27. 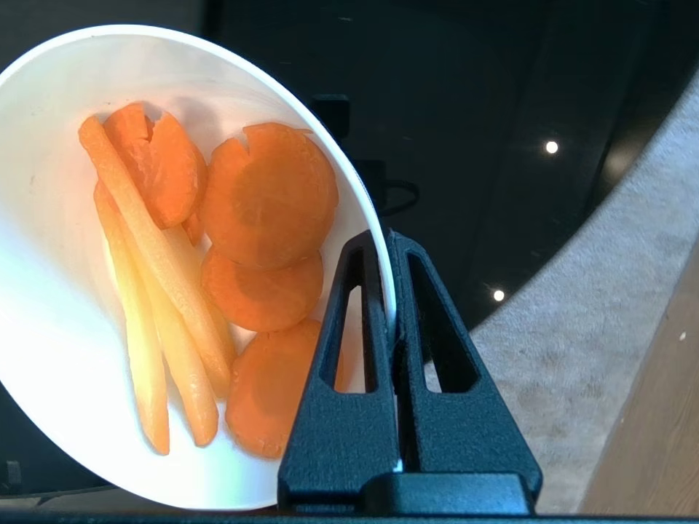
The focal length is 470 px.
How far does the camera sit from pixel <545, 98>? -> 25.1 cm.
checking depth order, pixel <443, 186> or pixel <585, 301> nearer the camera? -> Pixel <443, 186>.
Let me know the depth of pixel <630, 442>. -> 86.3 cm.
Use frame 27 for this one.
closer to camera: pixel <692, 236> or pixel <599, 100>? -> Pixel <599, 100>.
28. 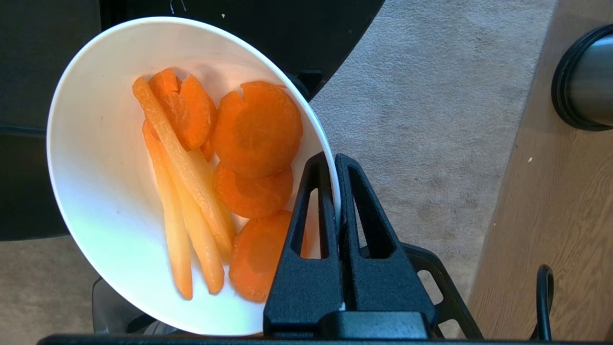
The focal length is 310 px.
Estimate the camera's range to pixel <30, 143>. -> 29.9 cm.
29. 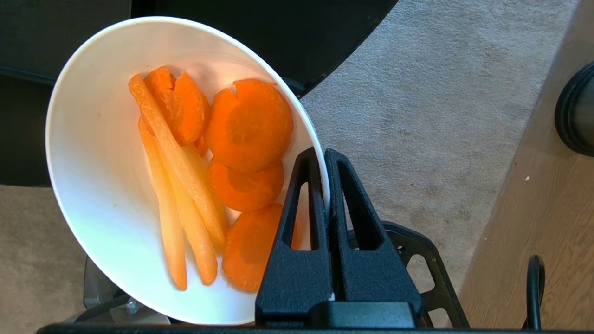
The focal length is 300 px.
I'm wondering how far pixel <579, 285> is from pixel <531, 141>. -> 45.3 cm.
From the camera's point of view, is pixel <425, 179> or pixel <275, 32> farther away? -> Pixel <425, 179>.
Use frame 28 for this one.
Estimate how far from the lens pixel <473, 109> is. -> 71.2 cm.
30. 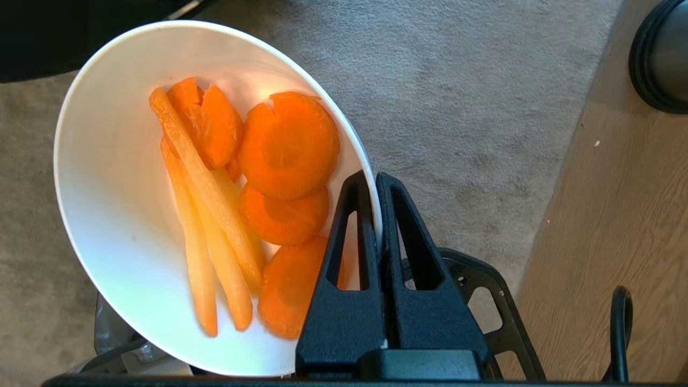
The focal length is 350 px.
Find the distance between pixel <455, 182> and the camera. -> 73.2 cm.
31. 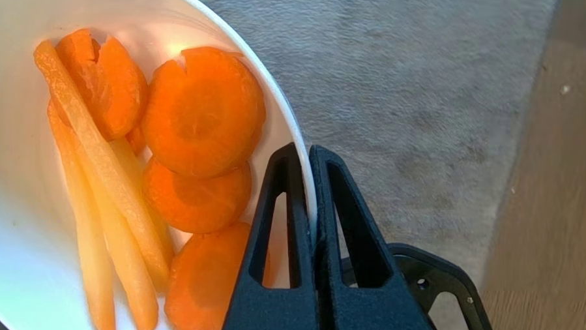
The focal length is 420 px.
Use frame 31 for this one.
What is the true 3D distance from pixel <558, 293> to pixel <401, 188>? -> 37.2 cm.
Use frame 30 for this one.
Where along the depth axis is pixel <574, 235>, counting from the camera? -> 75.5 cm.
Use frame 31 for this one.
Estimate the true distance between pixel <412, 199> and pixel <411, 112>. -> 15.5 cm.
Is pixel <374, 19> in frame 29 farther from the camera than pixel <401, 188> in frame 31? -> No.
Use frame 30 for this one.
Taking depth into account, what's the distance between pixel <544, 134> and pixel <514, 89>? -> 11.2 cm.
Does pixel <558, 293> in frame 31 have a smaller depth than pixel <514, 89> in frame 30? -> No.
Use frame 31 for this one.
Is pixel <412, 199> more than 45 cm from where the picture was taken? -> Yes.
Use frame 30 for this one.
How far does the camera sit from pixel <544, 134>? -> 69.7 cm.
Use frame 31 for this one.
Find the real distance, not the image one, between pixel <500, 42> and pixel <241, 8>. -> 42.7 cm.
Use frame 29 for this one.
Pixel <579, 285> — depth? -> 81.3 cm.
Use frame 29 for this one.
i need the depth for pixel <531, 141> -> 71.0 cm.
